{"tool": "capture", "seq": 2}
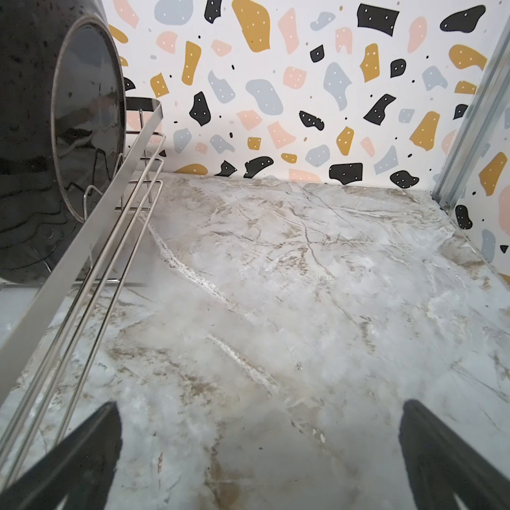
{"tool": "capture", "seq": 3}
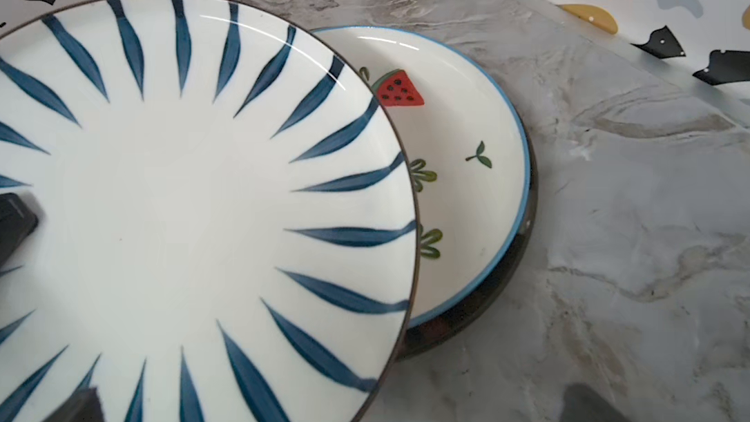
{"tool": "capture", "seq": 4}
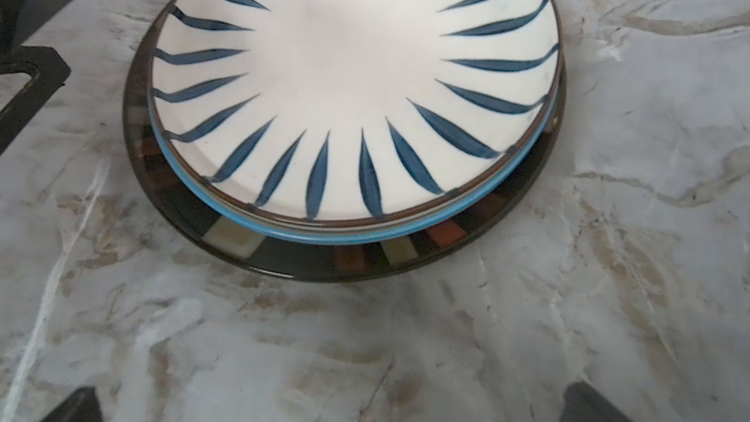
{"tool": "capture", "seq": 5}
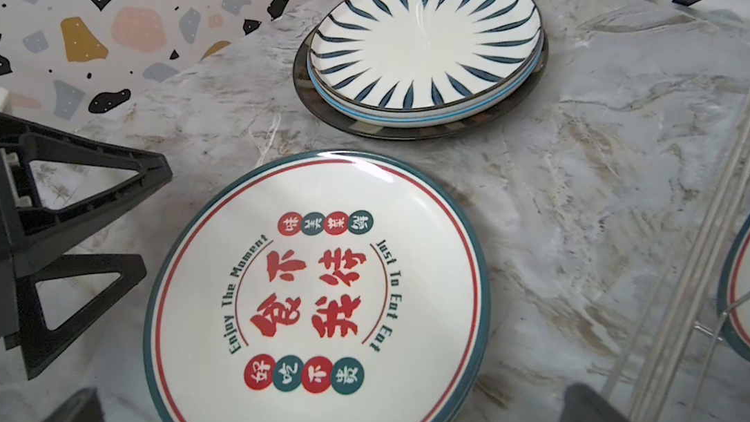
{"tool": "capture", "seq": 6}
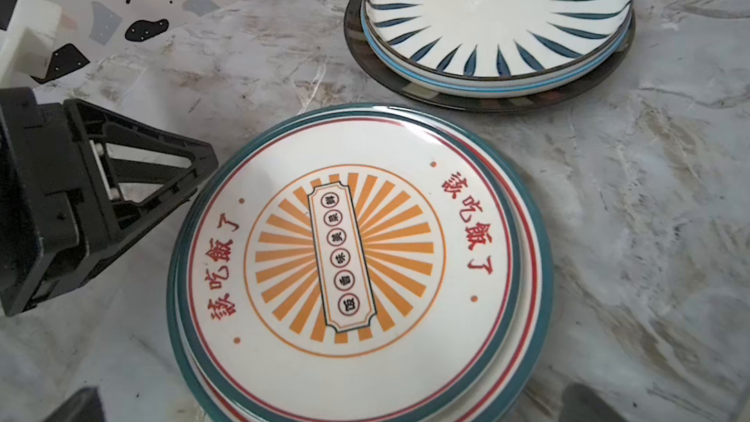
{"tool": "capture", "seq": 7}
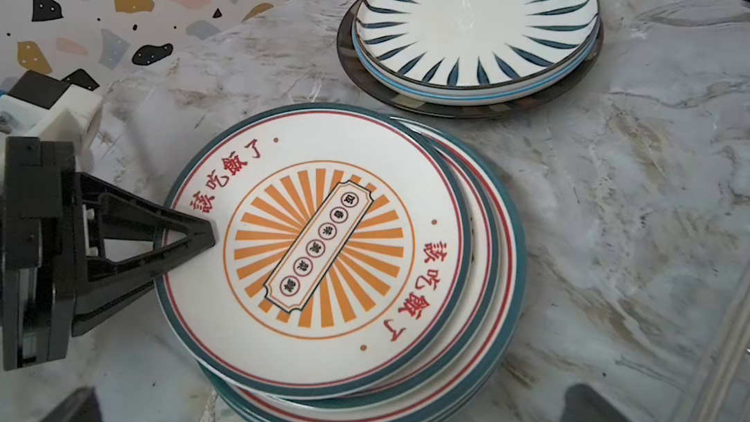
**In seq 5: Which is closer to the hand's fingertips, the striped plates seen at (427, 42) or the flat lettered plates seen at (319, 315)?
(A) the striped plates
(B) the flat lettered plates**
(B)

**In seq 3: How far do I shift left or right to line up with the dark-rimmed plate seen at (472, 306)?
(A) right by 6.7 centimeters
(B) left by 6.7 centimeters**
(A)

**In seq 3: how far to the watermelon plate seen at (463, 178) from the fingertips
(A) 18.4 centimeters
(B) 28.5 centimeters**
(A)

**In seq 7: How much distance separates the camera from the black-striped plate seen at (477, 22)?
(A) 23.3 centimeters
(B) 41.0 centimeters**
(B)

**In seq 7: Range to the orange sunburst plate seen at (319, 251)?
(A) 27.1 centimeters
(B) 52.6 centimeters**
(A)

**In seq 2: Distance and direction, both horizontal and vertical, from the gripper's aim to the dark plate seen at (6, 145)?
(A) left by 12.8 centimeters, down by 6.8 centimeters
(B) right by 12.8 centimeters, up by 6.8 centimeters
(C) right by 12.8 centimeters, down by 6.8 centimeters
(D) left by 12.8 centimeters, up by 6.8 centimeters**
(D)

